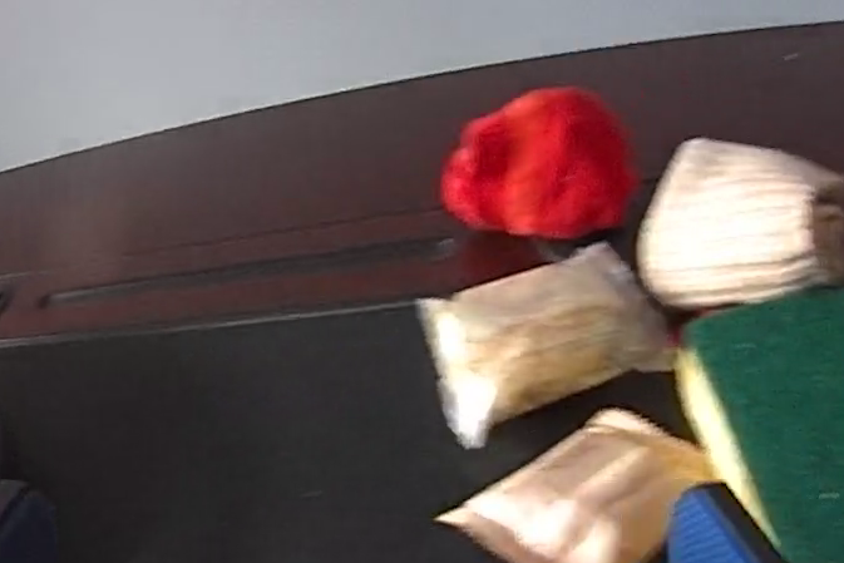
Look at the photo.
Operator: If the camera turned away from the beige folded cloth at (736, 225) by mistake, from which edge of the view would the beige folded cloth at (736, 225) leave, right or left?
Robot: Right
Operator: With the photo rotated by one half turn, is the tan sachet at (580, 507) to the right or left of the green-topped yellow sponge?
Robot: Right
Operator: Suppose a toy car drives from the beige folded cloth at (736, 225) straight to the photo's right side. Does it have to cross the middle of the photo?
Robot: No
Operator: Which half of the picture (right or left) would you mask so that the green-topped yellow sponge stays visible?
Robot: Left
